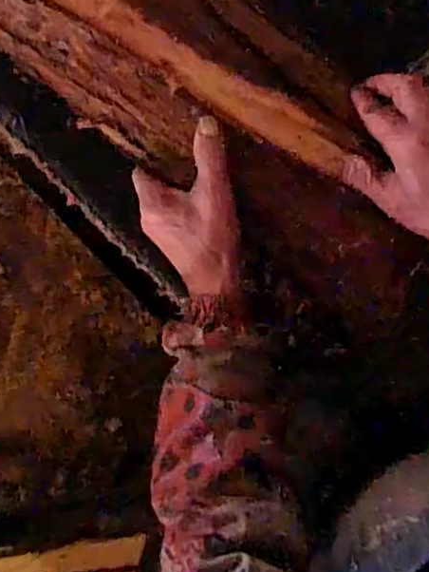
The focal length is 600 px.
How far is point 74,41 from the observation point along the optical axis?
467 mm

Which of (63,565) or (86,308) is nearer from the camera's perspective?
(63,565)

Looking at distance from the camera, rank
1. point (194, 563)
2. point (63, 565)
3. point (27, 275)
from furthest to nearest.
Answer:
1. point (27, 275)
2. point (63, 565)
3. point (194, 563)

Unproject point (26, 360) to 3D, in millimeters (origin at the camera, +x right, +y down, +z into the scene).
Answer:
(-450, 175, 1430)

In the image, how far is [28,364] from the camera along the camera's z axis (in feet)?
4.696

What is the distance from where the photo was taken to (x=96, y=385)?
1.435m

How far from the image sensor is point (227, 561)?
388 mm

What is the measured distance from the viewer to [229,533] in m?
0.393

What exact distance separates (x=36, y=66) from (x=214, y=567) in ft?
1.330

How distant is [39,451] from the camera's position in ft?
4.623

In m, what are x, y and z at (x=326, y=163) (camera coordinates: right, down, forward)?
(0.083, -0.092, 0.446)

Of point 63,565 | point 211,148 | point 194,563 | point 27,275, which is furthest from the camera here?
point 27,275

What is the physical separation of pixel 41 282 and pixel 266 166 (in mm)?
1073

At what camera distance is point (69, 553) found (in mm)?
1148

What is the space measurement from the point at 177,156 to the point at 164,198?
0.131 feet

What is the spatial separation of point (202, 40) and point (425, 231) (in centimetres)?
22.6

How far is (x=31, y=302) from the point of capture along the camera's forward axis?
4.692 ft

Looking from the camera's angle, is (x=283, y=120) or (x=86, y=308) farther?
(x=86, y=308)

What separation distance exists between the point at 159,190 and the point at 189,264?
0.064 meters

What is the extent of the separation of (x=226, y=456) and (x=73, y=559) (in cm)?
85.3

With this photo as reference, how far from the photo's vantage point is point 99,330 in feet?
4.742

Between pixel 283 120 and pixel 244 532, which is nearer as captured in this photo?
pixel 244 532

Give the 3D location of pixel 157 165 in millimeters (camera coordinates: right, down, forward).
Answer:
(-48, -99, 487)
